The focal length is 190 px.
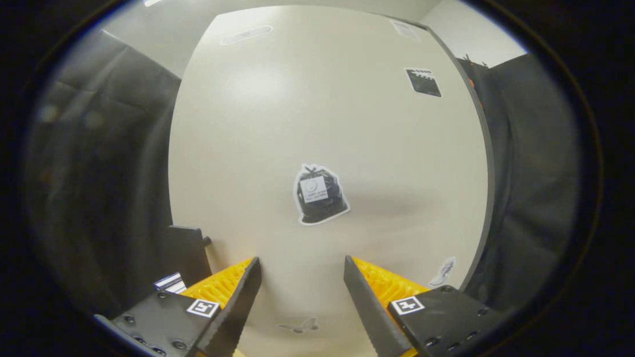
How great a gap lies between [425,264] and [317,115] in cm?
18.5

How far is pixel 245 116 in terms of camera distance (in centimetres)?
14.9

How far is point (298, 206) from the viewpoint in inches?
5.67

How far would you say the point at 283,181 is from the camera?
145 millimetres

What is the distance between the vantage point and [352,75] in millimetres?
152

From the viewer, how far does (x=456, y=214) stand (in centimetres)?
14.5

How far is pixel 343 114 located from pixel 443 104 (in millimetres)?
117

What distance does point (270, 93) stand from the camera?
0.151 m

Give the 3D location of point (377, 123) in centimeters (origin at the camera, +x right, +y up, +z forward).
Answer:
(5.1, 5.4, 14.9)

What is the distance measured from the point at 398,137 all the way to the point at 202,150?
0.174 metres

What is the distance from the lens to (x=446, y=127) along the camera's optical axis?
151 mm

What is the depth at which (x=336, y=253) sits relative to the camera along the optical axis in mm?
142

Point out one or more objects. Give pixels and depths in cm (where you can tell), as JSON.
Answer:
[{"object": "small dark handle-like block", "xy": [190, 252]}, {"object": "shoe cabinet door", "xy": [331, 142], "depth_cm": 14.8}, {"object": "faint butterfly sticker", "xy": [298, 329]}, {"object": "black bag sticker", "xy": [319, 194], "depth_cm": 14.5}]

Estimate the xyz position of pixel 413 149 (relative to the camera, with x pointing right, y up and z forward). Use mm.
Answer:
(84, 29, 148)

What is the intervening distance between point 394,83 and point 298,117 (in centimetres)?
10.5
